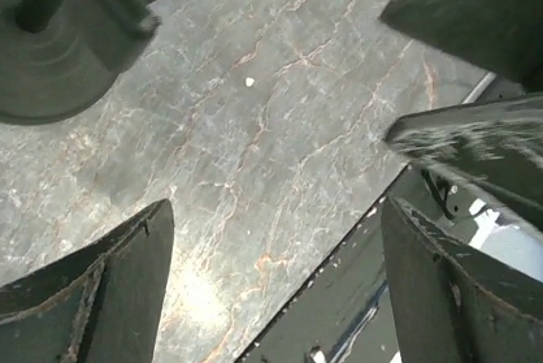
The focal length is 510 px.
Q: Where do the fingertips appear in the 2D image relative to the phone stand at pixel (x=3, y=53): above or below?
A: below
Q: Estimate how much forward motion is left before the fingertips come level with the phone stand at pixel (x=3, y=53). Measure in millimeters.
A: 128mm
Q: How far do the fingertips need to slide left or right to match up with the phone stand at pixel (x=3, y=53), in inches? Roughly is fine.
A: 6in to the left
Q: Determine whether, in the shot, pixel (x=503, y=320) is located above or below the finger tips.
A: below
